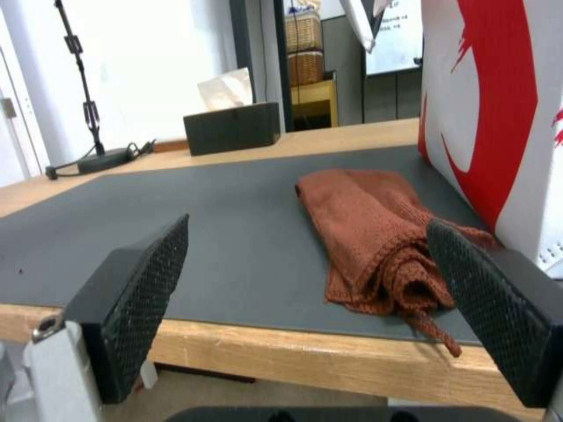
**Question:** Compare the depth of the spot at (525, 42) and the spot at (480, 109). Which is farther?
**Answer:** spot at (480, 109)

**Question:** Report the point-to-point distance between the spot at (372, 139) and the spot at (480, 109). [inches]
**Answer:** 15.0

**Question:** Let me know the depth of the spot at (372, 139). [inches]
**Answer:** 23.7

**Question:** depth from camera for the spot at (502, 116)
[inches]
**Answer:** 7.9

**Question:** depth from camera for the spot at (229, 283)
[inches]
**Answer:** 9.2

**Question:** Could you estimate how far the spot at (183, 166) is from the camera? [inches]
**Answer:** 26.7

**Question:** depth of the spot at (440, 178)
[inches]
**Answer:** 13.8

